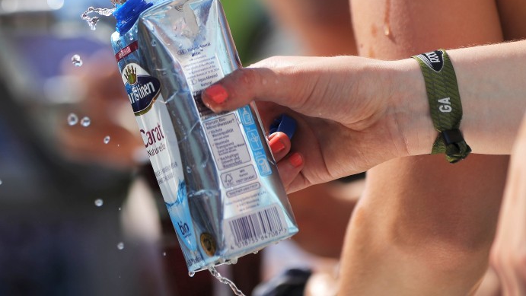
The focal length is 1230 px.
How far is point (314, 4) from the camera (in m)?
0.951
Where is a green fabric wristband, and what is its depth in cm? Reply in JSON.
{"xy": [443, 103], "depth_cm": 72.3}
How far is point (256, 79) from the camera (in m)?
0.676
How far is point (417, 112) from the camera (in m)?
0.730
